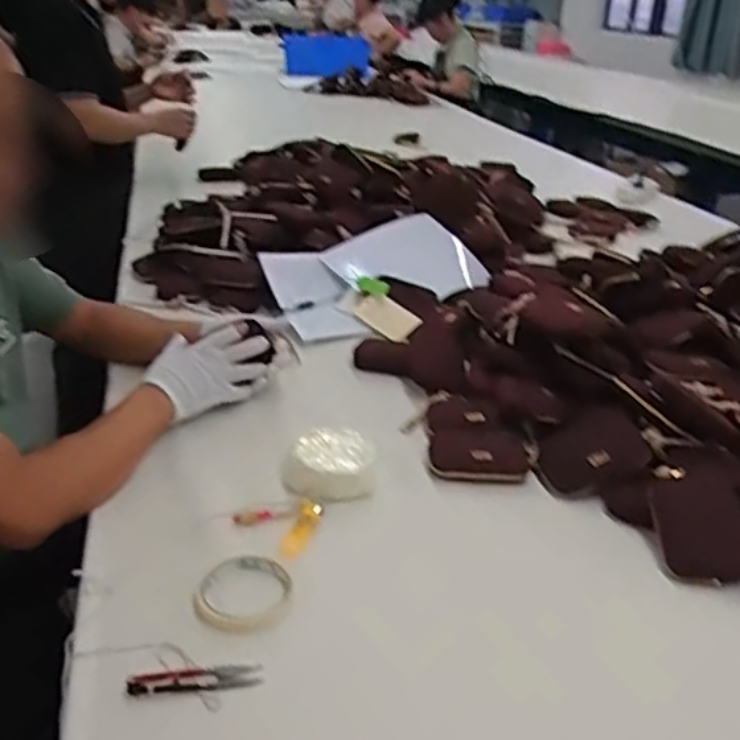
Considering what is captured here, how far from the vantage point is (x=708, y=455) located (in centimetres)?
86.3

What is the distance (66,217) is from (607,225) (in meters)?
1.292

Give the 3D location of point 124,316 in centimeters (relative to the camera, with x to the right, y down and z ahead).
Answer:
(-35.6, -7.8, 112.9)

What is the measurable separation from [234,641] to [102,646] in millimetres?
112

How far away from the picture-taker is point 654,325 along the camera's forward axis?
3.535 ft

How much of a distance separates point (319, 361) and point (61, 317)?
1.233ft

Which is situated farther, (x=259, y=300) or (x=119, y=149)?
(x=119, y=149)

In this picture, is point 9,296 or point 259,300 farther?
point 259,300

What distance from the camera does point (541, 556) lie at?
2.611ft

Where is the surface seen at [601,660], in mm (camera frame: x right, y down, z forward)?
(216, 270, 722)

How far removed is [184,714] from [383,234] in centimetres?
101.6

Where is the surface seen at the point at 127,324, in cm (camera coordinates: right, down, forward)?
(-35.3, -6.6, 113.1)

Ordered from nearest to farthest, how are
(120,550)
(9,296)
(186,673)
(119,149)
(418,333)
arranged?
(186,673) < (120,550) < (9,296) < (418,333) < (119,149)

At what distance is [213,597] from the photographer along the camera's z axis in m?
0.718

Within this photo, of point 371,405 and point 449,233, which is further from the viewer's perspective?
point 449,233

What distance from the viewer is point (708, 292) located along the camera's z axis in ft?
3.958

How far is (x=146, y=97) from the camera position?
227.1 centimetres

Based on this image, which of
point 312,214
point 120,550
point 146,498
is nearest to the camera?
point 120,550

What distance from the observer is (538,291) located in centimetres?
116.1

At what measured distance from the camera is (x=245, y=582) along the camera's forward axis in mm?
734

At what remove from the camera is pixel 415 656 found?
0.692 m

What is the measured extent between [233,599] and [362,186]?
3.713 feet

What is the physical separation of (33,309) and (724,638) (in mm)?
933
